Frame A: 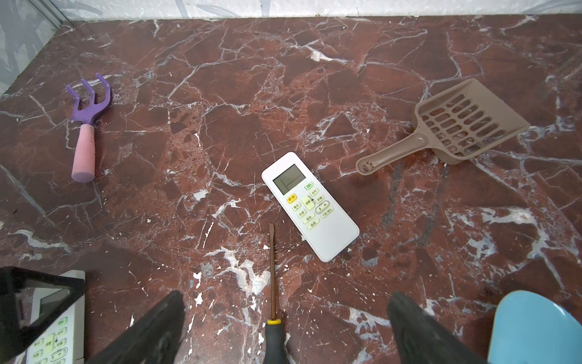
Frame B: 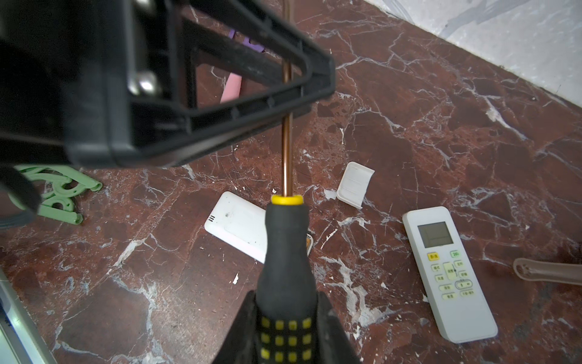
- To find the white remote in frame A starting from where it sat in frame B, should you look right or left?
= left
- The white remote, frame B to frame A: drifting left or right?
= left
